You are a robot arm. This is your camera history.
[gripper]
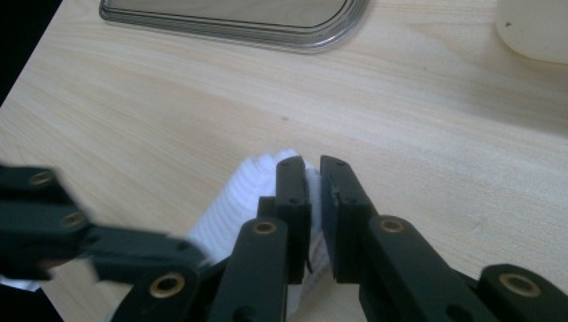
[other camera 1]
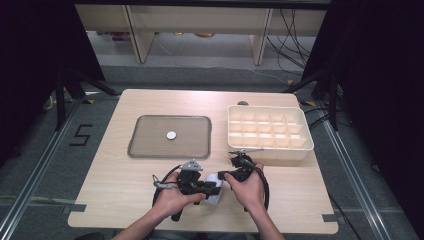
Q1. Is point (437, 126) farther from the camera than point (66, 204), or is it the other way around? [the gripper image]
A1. point (437, 126)

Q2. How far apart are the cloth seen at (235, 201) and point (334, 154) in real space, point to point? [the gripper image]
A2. about 6.8 centimeters

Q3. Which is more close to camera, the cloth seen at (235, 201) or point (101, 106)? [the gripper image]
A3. the cloth seen at (235, 201)

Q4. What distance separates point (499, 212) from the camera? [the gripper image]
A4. about 11.7 centimeters

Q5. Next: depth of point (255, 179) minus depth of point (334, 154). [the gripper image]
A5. about -4.7 centimeters

